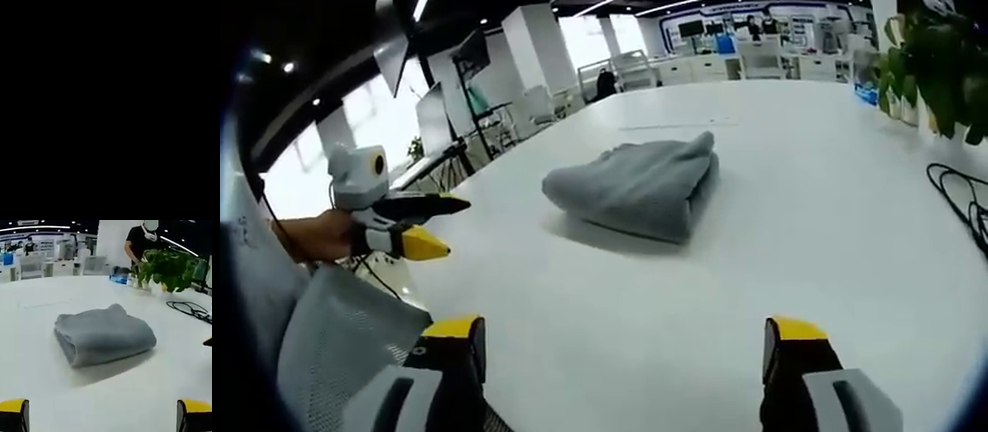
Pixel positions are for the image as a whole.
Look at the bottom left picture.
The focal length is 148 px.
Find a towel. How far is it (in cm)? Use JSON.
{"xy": [104, 334], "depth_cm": 25.5}
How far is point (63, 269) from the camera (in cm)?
244.2
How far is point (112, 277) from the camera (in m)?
1.038
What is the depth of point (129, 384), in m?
0.238
